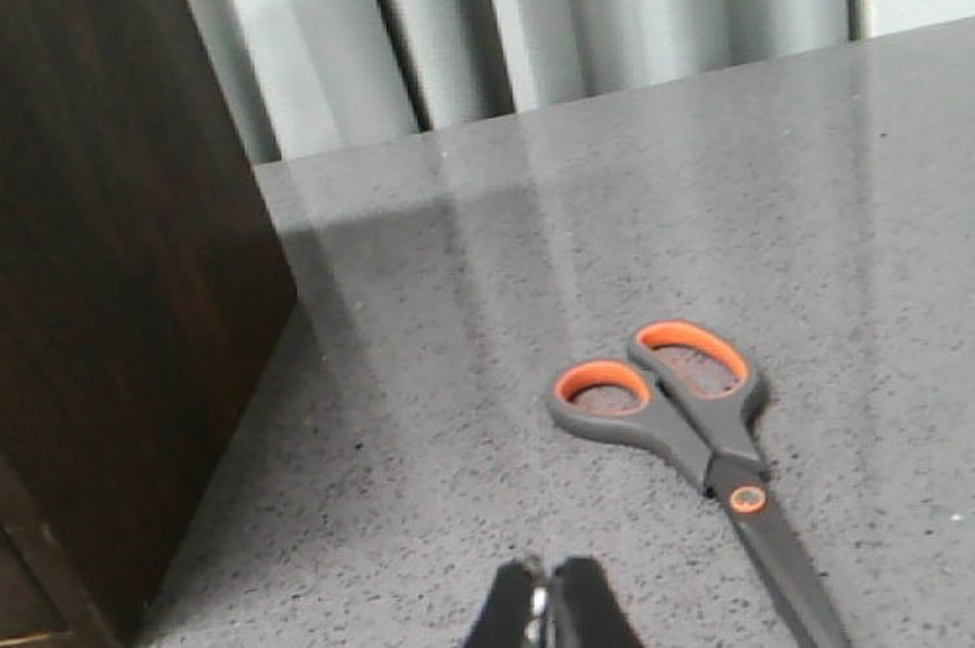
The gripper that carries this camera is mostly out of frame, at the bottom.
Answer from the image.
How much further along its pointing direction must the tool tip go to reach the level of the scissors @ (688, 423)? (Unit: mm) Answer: Along where the gripper points, the separation between its tips and the scissors @ (688, 423) is 218 mm.
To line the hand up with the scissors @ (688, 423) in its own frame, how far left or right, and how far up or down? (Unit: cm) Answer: To line the gripper up with the scissors @ (688, 423) in its own frame, it should move 5.4 cm to the right and 6.9 cm down.
